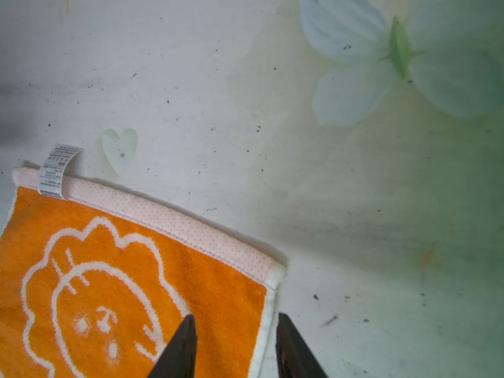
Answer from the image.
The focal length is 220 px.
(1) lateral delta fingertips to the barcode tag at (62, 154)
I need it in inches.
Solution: left 5.6 inches
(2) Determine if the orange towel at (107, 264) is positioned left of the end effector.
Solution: yes
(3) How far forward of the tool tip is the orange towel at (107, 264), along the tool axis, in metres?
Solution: 0.069 metres
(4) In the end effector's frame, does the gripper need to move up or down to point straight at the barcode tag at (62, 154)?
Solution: up
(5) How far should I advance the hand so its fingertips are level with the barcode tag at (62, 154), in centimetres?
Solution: 11.7 centimetres
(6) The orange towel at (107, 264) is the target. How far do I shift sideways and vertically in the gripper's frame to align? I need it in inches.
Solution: left 3.8 inches, down 1.1 inches
